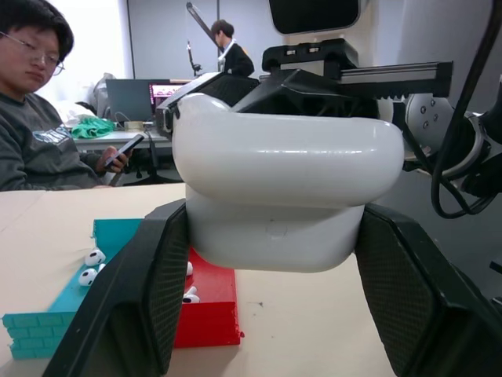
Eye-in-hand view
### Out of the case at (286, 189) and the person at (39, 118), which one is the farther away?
person

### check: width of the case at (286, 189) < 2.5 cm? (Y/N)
N

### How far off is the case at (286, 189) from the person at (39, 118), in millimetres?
1029

